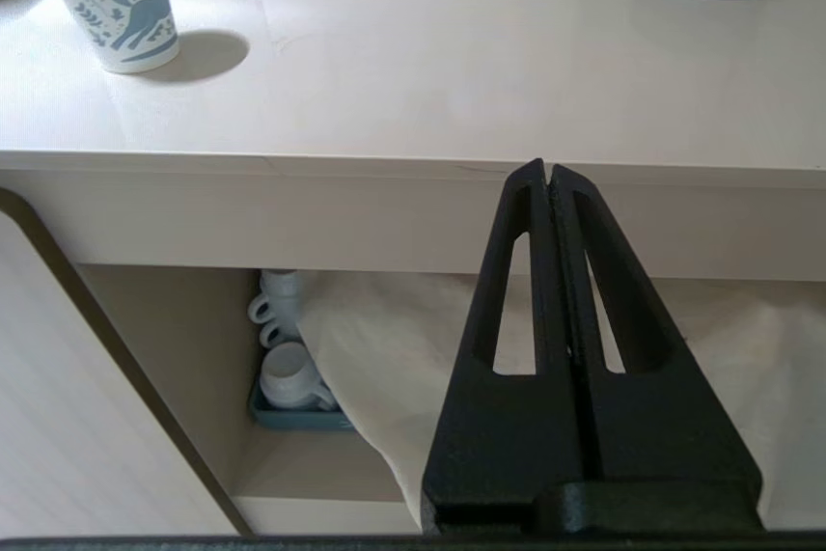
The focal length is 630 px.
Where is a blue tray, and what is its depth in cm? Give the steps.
Position in the image: (276, 419)
Endpoints: (249, 399), (336, 431)
Apparent size = √((336 − 249)² + (431 − 399)²) = 93 px
Actual size ≈ 10.8 cm
Depth = focal length × actual size / apparent size = 630 × 10.8 / 93 = 73.2 cm
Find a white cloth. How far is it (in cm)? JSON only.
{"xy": [816, 351], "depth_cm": 63.0}
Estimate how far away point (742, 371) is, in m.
0.632
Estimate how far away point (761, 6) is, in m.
0.497
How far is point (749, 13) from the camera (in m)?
0.488
